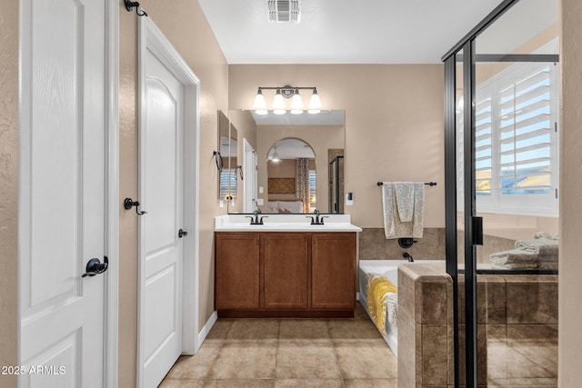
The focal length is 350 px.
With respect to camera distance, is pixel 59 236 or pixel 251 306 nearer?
pixel 59 236

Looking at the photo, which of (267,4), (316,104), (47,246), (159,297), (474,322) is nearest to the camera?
(47,246)

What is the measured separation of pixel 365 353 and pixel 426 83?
2850mm

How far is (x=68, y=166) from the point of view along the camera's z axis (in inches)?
45.6

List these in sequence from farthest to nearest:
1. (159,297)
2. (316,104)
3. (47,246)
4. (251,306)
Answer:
(316,104)
(251,306)
(159,297)
(47,246)

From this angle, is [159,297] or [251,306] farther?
[251,306]

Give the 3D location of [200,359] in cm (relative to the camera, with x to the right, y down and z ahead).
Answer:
(-62, 113, 242)

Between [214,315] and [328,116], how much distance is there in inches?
90.7

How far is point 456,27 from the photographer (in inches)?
119

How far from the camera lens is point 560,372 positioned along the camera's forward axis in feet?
2.95

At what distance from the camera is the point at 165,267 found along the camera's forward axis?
2166 mm

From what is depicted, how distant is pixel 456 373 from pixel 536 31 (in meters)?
1.33

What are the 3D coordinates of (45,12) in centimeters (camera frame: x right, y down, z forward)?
(-73, -54, 105)

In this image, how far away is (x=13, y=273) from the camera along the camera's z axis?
865mm

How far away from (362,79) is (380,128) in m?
0.57

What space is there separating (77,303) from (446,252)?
1554mm

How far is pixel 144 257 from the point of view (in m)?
1.71

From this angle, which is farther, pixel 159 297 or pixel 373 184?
pixel 373 184

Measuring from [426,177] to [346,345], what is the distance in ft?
6.76

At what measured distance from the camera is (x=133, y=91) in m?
1.60

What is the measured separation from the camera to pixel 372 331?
9.67 ft

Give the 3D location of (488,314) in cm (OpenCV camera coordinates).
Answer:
(76, 46, 135)

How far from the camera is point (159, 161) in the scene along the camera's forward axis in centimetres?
205
